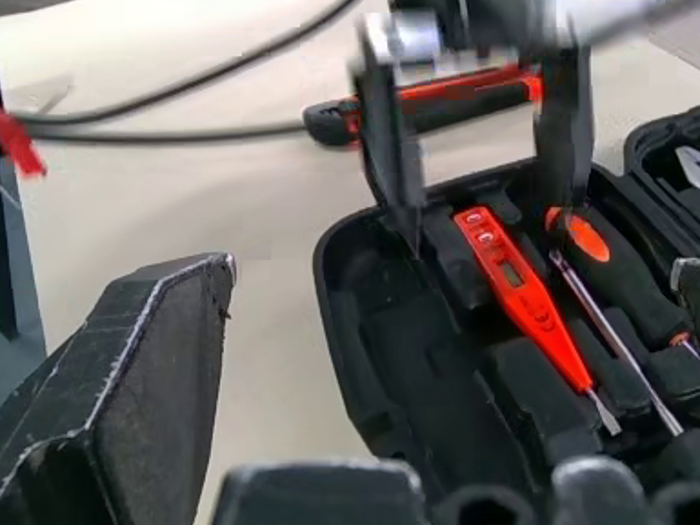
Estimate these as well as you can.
| distance camera to the point at <137, 138> | 17.3 inches |
| distance camera to the point at <264, 498> | 2.1 inches |
| distance camera to the point at <310, 142> | 16.3 inches |
| distance camera to the point at <371, 140> | 10.0 inches |
| distance camera to the point at <362, 75> | 9.6 inches |
| distance camera to the point at <193, 155> | 16.6 inches |
| the point at <417, 458> camera range | 8.9 inches |
| the point at <362, 75> ↔ the point at <193, 155> distance | 7.9 inches |
